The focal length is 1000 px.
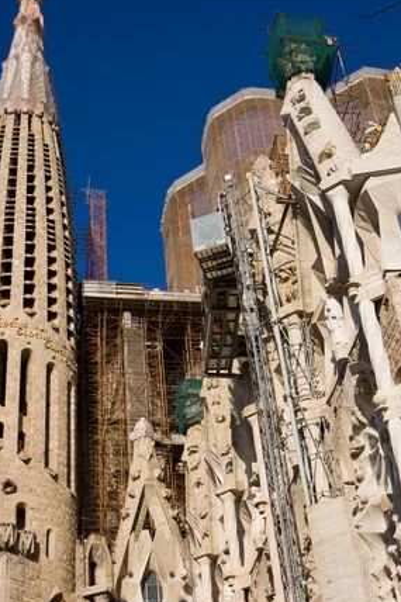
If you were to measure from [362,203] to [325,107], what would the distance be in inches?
168

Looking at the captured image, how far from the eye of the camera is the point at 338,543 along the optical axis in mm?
15791

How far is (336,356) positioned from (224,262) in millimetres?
7522

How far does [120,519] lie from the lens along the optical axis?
3114 centimetres

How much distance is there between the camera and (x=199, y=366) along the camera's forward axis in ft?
121

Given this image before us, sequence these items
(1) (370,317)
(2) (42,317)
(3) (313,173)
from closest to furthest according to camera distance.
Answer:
(1) (370,317)
(3) (313,173)
(2) (42,317)

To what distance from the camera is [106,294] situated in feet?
121

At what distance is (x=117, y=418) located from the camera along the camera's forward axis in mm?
33833

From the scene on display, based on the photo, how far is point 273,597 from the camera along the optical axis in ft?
67.7

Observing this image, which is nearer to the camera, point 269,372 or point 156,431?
point 269,372

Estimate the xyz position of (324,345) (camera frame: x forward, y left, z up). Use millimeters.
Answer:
(19204, -2375, -850)

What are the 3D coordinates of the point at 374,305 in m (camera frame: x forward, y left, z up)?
(15.00, -2.61, -0.07)

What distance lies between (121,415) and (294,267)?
1411cm

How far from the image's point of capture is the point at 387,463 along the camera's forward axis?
14683 millimetres

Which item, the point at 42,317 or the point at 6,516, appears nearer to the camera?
the point at 6,516

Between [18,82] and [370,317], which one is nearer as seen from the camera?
[370,317]

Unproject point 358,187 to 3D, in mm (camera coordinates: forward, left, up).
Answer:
(16065, -2513, 1803)

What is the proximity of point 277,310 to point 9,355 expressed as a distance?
11.4 meters

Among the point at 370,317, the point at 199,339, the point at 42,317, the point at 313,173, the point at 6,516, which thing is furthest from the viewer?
the point at 199,339

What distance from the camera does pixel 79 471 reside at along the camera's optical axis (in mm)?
31779

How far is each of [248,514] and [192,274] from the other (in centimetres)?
1841

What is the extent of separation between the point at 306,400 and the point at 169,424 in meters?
17.0

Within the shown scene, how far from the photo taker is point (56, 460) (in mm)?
28209
